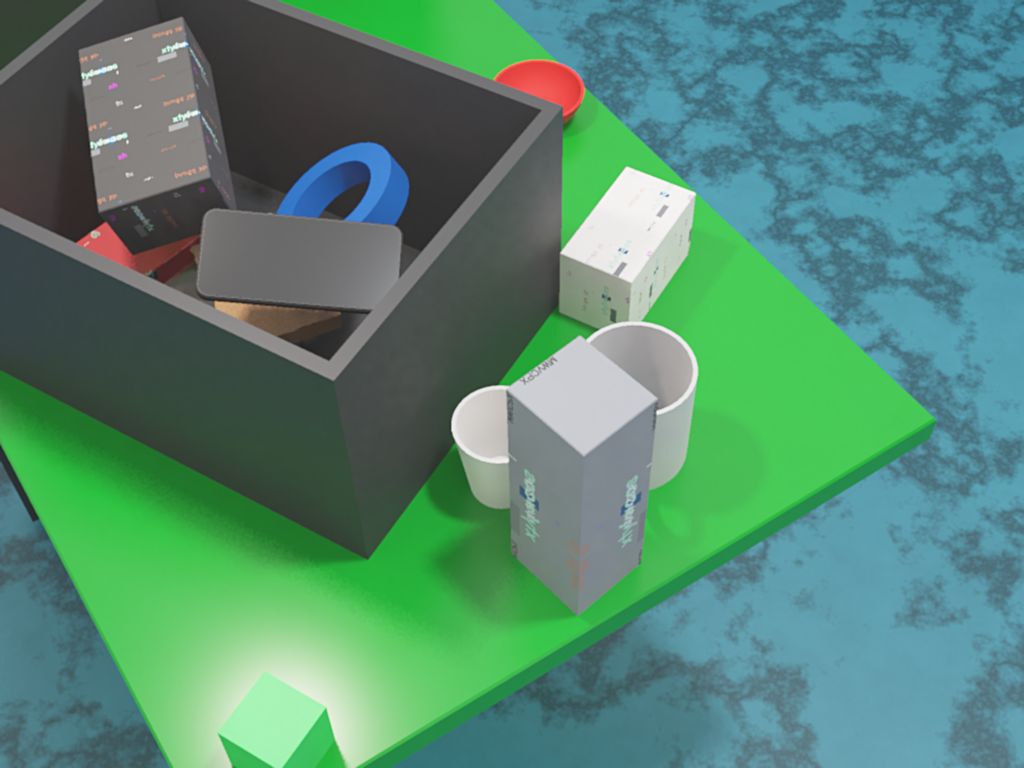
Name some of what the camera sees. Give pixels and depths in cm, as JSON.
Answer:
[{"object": "box", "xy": [579, 472], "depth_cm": 88.5}]

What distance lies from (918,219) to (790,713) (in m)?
0.869

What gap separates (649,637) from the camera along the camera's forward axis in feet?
5.667

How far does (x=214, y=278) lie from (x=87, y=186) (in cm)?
27.5

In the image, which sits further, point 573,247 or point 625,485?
point 573,247

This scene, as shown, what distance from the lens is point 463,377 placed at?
1.084 metres

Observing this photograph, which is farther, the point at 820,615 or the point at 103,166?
the point at 820,615

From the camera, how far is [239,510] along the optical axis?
1.090 m

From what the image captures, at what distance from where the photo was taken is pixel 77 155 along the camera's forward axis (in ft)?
3.875

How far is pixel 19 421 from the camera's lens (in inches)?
45.18

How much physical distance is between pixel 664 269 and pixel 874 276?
38.65 inches

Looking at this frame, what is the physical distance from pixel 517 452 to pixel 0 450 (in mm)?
1007

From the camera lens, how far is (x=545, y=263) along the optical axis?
1146mm

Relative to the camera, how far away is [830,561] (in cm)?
178.9

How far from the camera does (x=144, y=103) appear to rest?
3.495 ft

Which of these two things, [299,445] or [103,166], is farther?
[103,166]

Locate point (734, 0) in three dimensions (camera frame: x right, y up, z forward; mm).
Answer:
(399, 687, 2506)

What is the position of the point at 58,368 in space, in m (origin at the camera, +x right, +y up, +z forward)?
(-0.360, 0.012, 1.111)
